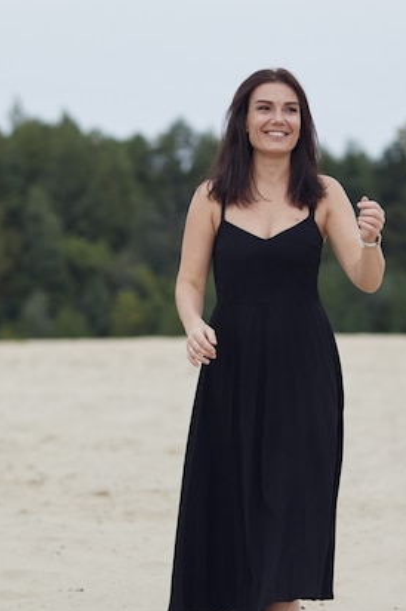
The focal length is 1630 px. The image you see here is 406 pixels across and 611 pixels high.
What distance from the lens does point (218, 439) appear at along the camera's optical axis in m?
5.64

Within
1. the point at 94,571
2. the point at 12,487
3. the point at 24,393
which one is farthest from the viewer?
the point at 24,393

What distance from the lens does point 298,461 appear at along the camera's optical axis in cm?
547

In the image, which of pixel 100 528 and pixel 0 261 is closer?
pixel 100 528

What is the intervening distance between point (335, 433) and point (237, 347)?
0.45 m

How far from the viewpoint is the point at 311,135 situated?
5737 mm

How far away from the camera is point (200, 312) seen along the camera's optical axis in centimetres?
567

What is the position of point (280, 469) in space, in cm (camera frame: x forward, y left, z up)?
(546, -26, -55)

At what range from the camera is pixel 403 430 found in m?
13.6

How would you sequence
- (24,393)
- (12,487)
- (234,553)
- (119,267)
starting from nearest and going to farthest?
1. (234,553)
2. (12,487)
3. (24,393)
4. (119,267)

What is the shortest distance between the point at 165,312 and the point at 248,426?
5963cm

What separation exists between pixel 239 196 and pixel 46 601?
6.90ft

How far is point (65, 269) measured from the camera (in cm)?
6961

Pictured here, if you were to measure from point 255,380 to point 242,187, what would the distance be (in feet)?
2.22

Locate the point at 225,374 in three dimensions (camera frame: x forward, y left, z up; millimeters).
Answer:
(5610, -79, -237)

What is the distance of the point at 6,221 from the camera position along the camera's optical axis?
69418mm

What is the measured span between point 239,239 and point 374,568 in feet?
8.63

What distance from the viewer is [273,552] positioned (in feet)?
17.7

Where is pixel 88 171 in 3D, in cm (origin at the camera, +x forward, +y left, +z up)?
(7391, 522, 609)

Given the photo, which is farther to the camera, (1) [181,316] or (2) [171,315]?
(2) [171,315]

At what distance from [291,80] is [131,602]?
2404mm

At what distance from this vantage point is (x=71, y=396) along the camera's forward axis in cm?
1678

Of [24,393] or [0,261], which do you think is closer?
[24,393]
